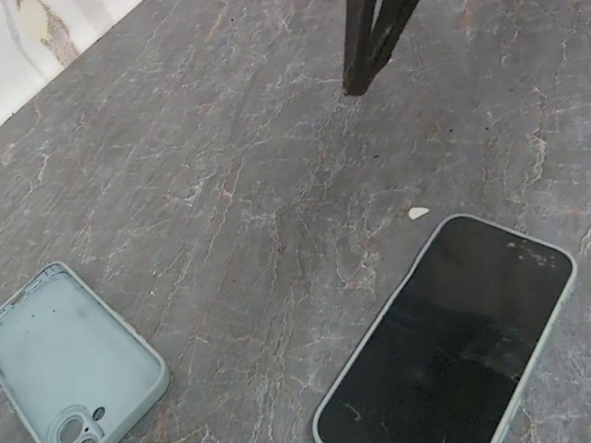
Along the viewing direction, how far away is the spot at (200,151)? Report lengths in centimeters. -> 44.5 cm
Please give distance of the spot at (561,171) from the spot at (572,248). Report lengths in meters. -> 0.054 m
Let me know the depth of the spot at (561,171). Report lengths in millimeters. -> 337 mm
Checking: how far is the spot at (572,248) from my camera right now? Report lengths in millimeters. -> 305 mm
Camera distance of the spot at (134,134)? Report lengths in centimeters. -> 48.8 cm
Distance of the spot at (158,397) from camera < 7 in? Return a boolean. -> false
